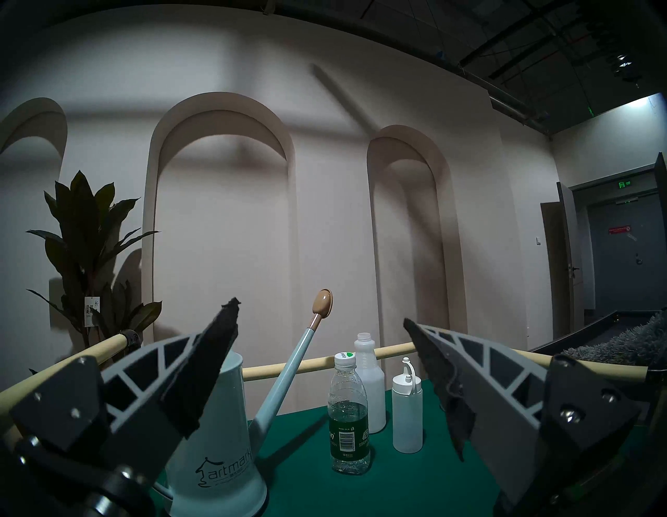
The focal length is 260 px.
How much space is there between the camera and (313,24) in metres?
1.685

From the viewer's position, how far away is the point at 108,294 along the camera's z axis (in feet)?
3.278

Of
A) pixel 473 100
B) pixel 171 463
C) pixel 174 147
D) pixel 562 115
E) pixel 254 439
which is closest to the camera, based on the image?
pixel 171 463

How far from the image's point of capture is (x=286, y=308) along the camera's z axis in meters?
1.539

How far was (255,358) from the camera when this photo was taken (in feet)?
4.766

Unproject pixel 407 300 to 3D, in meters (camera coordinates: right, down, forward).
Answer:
(0.608, 0.330, 1.908)

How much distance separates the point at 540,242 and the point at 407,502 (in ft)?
11.708

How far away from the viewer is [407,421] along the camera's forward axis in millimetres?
386

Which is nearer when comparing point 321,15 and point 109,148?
point 109,148

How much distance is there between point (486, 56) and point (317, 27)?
8.616 feet

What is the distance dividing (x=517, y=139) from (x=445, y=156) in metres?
1.849

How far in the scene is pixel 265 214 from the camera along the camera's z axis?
5.148ft

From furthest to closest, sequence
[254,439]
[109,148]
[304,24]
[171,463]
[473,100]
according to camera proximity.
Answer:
[473,100] → [304,24] → [109,148] → [254,439] → [171,463]

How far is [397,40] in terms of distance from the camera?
1941mm

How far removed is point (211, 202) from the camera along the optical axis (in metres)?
1.468

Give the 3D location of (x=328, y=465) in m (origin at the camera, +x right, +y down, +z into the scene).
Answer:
(0.000, 0.335, 0.367)

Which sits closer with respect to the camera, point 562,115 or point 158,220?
point 158,220

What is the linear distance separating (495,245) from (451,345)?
243.6cm

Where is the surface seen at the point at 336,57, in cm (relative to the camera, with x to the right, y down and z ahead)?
(6.1, -147.3, 171.0)

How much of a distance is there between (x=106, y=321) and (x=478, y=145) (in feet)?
9.641

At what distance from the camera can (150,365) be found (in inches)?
2.76

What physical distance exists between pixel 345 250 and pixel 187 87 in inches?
52.70

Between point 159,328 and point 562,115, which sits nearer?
point 159,328
